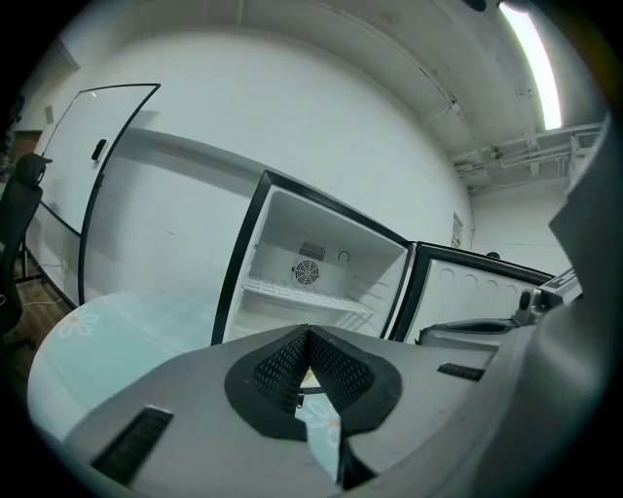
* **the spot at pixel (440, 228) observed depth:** 126.4 cm
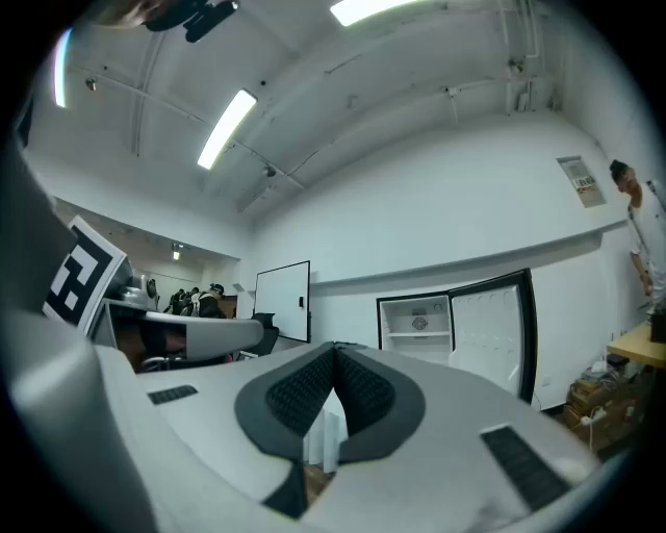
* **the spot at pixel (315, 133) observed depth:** 169.5 cm
